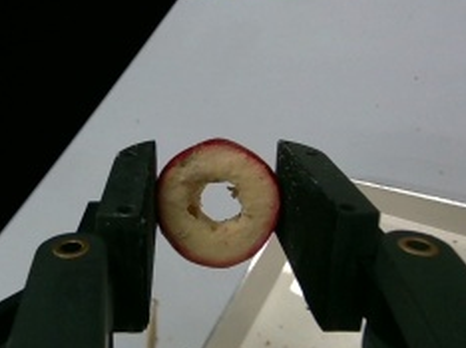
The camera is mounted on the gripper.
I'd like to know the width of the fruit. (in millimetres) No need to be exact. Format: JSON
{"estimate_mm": 23}
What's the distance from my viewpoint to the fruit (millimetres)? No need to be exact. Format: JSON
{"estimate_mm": 81}
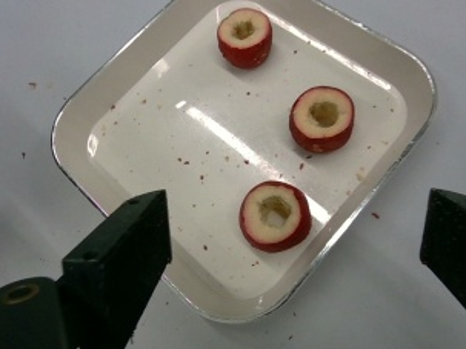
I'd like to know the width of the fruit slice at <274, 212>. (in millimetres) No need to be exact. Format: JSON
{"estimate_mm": 29}
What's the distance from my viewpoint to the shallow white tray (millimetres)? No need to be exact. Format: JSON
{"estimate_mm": 180}
